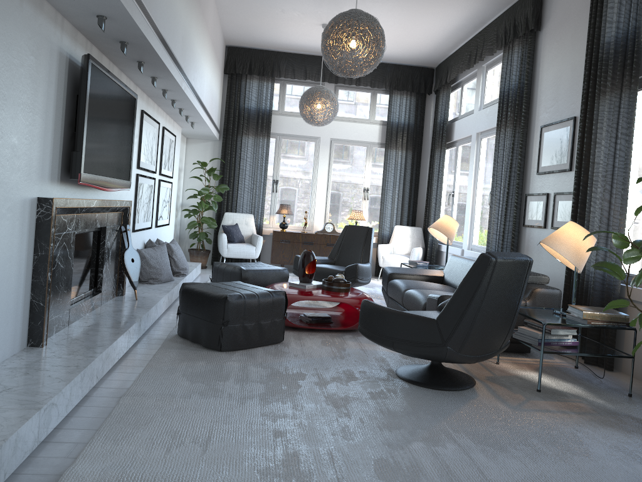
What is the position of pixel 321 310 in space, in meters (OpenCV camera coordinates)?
(0.01, 0.85, 5.16)

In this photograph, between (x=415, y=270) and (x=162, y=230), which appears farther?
(x=162, y=230)

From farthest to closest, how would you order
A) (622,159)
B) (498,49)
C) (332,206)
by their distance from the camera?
(332,206) → (498,49) → (622,159)

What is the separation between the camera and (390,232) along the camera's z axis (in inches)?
338

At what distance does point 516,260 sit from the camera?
9.63ft

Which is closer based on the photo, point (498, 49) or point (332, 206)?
point (498, 49)

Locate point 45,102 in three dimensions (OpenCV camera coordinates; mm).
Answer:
(-1402, -590, 2828)

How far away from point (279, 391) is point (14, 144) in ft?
5.75

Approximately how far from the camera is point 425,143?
877 cm

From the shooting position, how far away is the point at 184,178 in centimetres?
840

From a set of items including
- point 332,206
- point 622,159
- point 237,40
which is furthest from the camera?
point 332,206

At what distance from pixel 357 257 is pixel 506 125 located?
2.16 metres

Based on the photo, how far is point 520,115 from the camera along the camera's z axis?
5.65 meters

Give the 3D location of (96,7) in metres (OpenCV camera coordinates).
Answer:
(-1.13, -1.06, 2.78)

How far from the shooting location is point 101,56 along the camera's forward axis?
3675mm

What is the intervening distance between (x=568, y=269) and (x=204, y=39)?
4.16 meters

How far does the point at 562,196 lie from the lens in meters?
4.83

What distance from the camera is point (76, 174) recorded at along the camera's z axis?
10.1 ft

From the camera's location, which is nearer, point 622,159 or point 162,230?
point 622,159

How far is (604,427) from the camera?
2.74 meters

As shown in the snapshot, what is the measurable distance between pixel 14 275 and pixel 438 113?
22.2 ft

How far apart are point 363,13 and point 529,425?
303 cm

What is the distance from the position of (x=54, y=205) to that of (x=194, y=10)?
2.79 m
